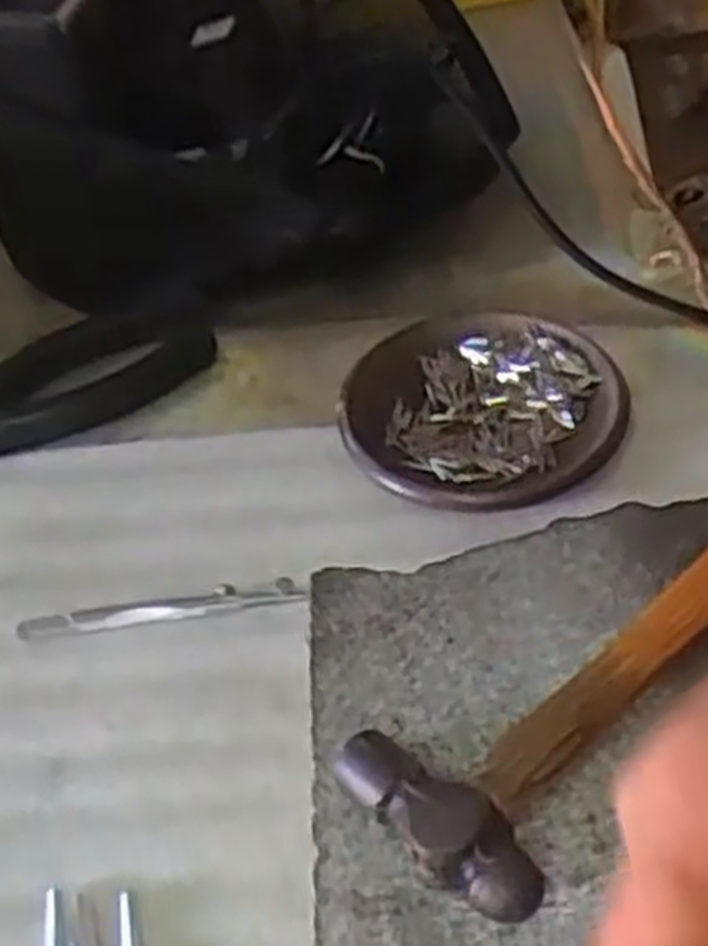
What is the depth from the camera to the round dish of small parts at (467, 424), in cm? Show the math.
Edges: (338, 413), (629, 413)
Actual size across the view ≈ 11.8 cm
Size in the image = 629 - 338 = 291 px
Focal length ≈ 1190 px
Distance from the camera = focal length · actual size / size in the image = 1190 · 11.8 / 291 = 48.3 cm
